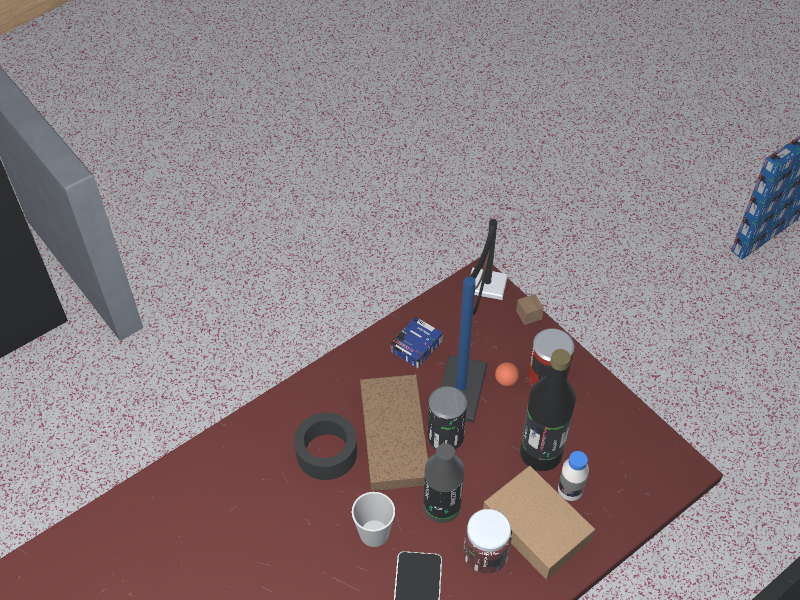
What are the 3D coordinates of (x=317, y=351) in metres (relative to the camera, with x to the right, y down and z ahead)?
(-0.217, 0.135, 2.786)

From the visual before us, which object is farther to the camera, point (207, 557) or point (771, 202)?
point (771, 202)

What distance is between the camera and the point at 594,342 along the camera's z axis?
2.802 meters

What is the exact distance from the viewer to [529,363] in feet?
6.622

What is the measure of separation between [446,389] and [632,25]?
2.203 metres

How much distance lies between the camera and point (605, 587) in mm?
2387

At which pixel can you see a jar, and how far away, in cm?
(487, 541), 169.2 cm

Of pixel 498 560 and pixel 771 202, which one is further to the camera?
pixel 771 202

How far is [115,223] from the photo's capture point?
10.051ft

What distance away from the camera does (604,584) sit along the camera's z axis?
239.1 centimetres

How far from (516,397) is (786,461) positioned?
0.972 meters

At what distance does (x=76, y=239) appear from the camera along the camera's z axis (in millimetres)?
2553

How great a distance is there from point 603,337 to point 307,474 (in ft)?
3.910

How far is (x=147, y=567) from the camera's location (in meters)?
1.768

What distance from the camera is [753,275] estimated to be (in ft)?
9.646

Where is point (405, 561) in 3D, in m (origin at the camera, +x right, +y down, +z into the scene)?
(0.009, 0.436, 1.765)

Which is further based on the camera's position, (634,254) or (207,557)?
(634,254)

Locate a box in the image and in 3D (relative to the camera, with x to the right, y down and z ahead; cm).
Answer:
[416, 342], at (3.1, 8.1, 201.2)

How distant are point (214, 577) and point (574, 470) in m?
0.625
